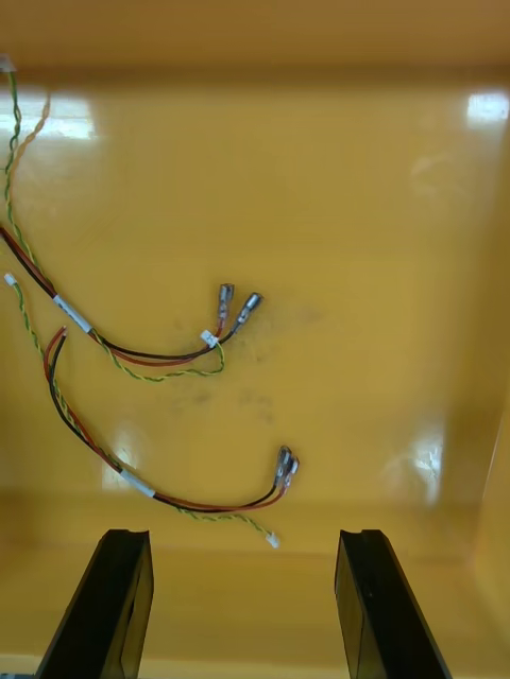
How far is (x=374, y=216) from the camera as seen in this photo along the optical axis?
0.19 metres

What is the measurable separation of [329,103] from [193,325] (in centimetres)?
11.7

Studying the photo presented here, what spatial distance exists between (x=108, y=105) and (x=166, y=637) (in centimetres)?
26.4

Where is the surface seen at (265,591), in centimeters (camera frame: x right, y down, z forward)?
(1.1, 14.7, 24.3)

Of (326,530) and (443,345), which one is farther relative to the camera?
(326,530)

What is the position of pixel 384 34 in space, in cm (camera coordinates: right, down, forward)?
(5.1, -11.2, 15.2)

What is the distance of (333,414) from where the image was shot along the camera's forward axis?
22.6cm

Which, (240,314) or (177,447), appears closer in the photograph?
(240,314)

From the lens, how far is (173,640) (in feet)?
0.72

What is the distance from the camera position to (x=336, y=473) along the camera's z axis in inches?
9.40

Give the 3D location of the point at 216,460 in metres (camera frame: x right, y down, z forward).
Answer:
(-0.017, 0.070, 0.240)

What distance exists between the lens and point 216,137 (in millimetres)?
182

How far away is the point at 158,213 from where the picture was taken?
0.19 metres

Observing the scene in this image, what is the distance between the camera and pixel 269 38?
15.5 centimetres

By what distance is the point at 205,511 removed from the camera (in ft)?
0.82

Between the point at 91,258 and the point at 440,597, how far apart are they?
26.7cm

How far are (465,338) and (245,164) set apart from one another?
5.37 inches

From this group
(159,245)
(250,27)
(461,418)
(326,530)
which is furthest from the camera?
(326,530)

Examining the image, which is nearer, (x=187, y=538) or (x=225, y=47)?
(x=225, y=47)

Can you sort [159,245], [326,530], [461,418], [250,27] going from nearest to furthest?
[250,27] → [159,245] → [461,418] → [326,530]

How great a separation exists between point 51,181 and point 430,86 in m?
0.17

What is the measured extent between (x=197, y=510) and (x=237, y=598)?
0.05m

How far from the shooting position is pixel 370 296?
20.3 centimetres
